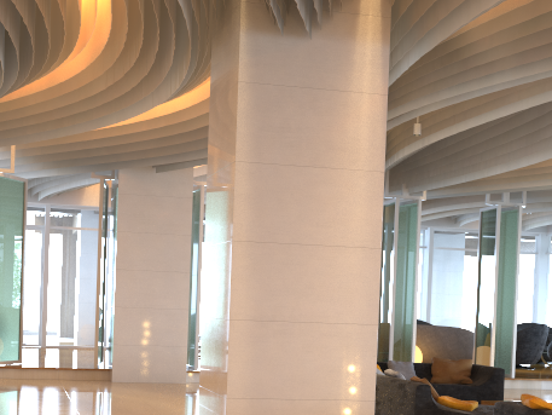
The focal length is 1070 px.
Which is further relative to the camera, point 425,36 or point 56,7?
point 56,7

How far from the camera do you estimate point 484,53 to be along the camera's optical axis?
33.0ft

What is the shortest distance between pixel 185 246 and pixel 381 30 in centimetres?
967

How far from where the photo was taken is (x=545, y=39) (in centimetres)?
929

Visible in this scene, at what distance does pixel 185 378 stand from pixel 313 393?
9.61m

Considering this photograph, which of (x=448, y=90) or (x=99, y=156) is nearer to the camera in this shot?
(x=448, y=90)

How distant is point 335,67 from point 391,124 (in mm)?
4036

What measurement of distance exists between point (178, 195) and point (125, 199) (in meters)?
0.89

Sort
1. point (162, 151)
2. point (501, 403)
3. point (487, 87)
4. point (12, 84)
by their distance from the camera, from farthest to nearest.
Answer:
point (162, 151) > point (12, 84) > point (487, 87) > point (501, 403)

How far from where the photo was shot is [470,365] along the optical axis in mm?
16088

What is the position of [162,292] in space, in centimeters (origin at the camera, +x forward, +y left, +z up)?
(1794, 191, -142)

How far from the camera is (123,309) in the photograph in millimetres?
17757

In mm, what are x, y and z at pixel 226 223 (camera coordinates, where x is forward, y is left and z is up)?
(8779, 404, -132)

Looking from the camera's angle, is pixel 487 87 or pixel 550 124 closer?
pixel 487 87

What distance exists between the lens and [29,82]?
12.7 meters

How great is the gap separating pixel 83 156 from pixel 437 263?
12311 millimetres

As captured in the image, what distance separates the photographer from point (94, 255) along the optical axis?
25.3m

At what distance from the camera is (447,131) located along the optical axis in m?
13.2

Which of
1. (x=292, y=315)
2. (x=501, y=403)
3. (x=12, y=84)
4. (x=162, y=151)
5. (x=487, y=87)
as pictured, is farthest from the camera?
(x=162, y=151)

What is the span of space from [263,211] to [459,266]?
64.3 ft

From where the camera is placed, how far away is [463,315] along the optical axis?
27.5 metres

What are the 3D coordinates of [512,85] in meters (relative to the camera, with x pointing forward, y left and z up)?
(10.22, -2.21, 1.12)

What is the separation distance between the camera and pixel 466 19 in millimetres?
8088
